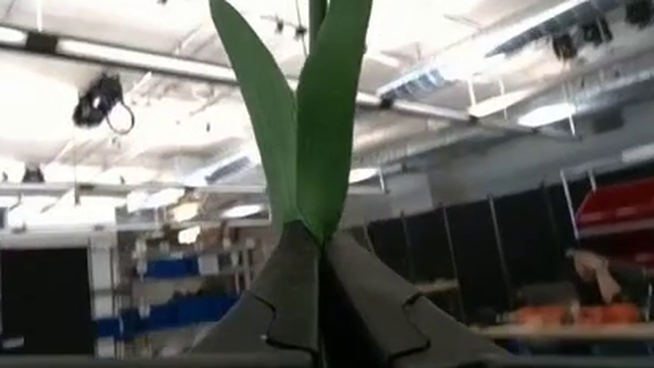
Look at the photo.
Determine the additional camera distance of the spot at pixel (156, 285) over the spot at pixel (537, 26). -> 100 centimeters
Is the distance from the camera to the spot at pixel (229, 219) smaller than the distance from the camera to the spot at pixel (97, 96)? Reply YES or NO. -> NO
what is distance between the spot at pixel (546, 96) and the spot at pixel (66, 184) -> 514 centimeters
